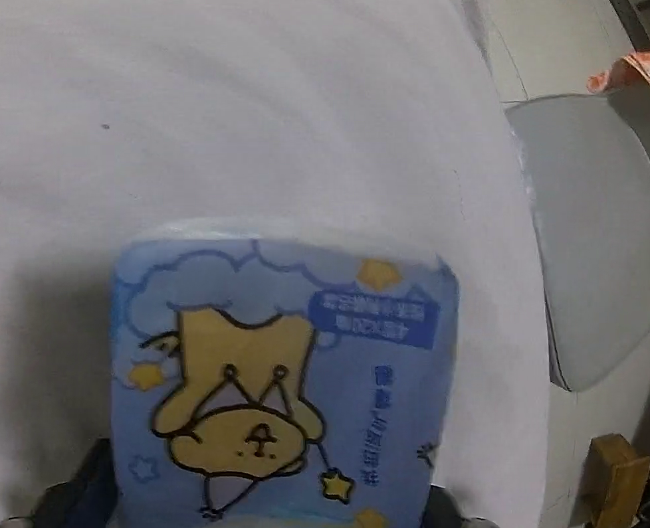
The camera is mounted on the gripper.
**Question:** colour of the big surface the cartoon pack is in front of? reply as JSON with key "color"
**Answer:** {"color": "white"}

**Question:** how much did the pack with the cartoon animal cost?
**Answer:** Can't tell from the photo.

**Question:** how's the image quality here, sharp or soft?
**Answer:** It's soft and a bit dim, with the small printed text blurred.

**Question:** does the surface at (248,107) sit further than 60 millimeters away from the lens
**Answer:** Yep

